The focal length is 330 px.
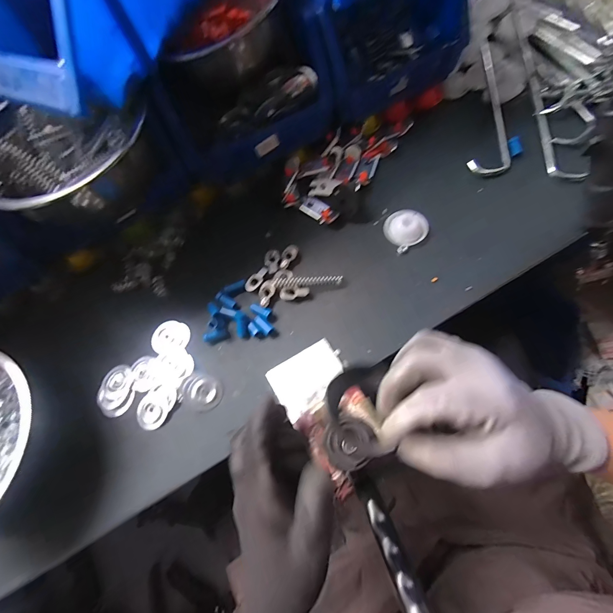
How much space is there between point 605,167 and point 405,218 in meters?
0.194

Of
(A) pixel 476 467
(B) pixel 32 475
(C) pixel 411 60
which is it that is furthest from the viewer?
(C) pixel 411 60

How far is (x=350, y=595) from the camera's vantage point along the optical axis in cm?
35.8

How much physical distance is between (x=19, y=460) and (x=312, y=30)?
1.712 ft

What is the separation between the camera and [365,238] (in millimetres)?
418

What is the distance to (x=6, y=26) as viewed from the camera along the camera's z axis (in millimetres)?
303

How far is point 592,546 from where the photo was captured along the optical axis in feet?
1.270

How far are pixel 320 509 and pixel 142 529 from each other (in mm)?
842

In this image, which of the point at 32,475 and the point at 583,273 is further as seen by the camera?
the point at 583,273

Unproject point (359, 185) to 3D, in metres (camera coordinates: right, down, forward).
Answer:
(0.069, -0.159, 0.428)

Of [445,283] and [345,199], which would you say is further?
[345,199]

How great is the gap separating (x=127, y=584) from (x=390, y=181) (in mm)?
1038

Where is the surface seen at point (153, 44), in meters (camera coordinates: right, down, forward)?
(-0.145, -0.249, 0.312)

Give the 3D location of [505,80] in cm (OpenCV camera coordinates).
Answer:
(28.5, -32.3, 47.0)

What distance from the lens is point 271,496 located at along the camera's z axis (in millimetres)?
233

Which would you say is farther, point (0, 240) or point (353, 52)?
point (353, 52)

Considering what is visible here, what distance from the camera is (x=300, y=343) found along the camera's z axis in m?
0.374

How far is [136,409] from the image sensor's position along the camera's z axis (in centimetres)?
36.7

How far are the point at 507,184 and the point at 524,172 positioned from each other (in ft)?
0.114

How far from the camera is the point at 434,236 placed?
1.339 feet

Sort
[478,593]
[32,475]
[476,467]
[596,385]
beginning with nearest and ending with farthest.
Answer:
[476,467], [32,475], [478,593], [596,385]

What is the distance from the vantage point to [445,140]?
46.3 cm

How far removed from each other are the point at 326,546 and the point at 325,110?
460mm
